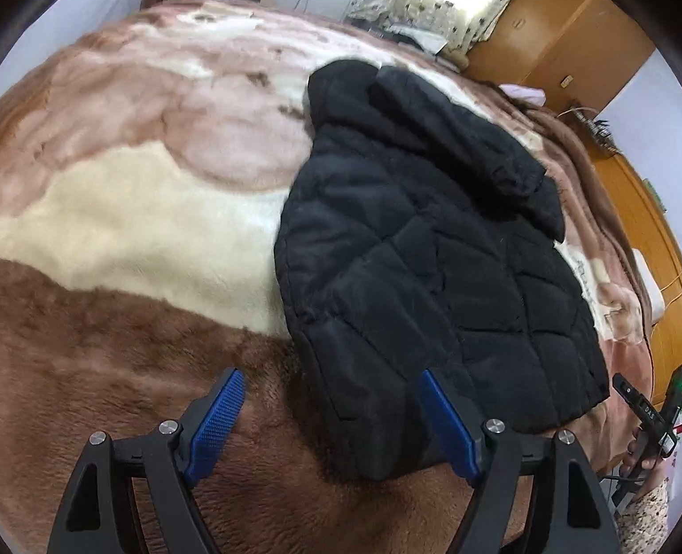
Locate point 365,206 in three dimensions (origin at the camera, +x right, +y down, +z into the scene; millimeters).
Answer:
(19, -56, 213)

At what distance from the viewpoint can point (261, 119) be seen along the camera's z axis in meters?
0.28

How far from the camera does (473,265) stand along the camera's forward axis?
23.6 centimetres

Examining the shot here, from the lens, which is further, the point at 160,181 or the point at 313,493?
the point at 160,181

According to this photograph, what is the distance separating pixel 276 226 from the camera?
0.700ft

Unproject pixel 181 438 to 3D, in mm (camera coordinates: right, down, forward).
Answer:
(-48, 48, 61)

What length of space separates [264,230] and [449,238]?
0.16 meters

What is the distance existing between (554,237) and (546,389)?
1.168 ft

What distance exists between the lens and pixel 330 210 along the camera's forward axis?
19.9cm

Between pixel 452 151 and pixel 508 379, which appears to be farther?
pixel 452 151

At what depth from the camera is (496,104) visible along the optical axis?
35.00 inches

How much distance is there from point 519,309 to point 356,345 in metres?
0.21

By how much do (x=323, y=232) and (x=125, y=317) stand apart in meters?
0.15

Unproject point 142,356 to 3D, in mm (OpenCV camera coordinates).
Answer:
(-125, 47, 133)

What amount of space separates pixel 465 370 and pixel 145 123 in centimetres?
39.7

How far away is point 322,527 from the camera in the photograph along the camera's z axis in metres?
0.10

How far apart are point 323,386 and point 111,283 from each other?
0.536ft

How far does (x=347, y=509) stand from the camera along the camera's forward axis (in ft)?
0.37

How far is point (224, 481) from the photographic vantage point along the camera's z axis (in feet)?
0.33

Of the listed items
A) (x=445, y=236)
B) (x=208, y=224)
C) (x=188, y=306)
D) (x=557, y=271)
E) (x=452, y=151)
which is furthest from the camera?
(x=557, y=271)

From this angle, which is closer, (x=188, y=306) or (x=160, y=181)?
(x=188, y=306)

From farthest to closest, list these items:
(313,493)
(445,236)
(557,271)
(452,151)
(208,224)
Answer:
(557,271) → (452,151) → (445,236) → (208,224) → (313,493)

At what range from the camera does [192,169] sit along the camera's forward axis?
20.9cm
